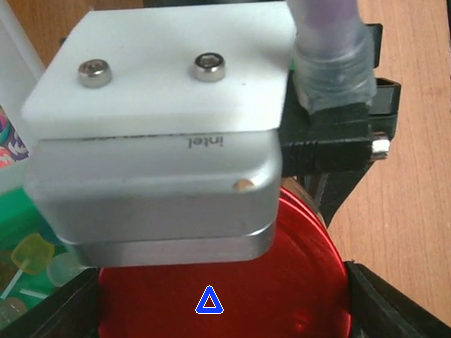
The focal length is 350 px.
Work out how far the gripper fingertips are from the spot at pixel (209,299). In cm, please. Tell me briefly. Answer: The distance from the fingertips to the spot at pixel (209,299) is 1.2 cm.
